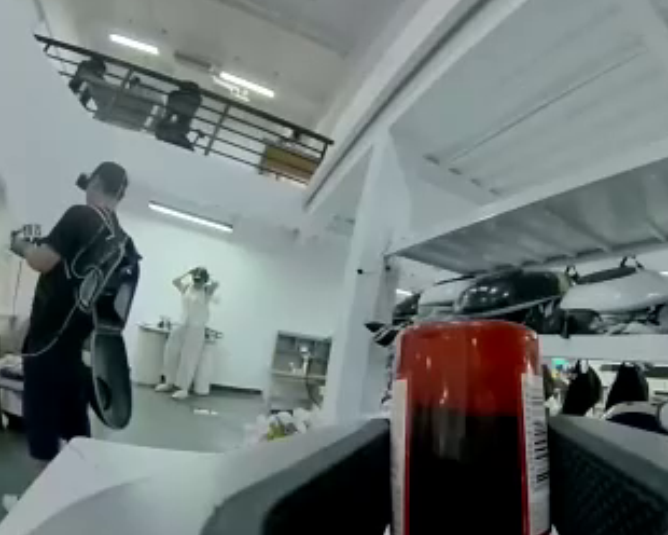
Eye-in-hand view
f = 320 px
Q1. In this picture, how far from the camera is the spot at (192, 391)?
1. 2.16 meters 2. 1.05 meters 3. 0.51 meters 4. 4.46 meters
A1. 4

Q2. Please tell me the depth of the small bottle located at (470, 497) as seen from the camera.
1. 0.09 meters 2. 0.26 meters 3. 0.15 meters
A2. 1

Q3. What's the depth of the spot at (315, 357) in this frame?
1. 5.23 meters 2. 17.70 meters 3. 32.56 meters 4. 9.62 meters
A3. 1

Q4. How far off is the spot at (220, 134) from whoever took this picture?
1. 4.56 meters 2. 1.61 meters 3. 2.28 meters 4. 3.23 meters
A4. 1

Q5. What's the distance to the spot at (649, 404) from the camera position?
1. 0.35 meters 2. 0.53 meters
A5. 2

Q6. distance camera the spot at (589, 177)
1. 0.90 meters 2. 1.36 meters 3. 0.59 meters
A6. 3

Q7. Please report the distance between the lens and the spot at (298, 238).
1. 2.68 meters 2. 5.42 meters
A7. 2

